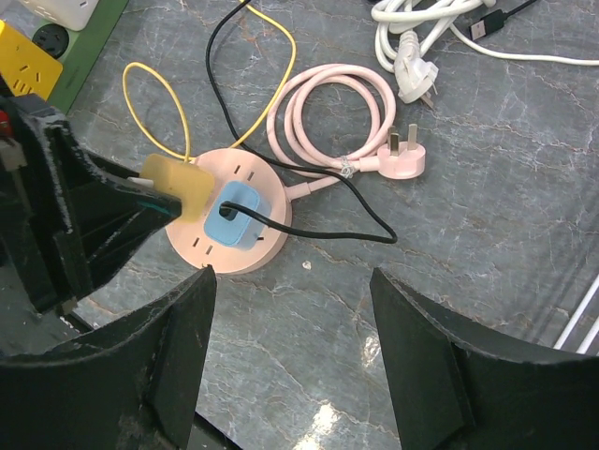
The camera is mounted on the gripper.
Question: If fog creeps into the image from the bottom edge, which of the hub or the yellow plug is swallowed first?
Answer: The hub.

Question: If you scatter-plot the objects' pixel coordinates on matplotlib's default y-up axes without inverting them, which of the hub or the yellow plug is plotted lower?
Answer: The yellow plug.

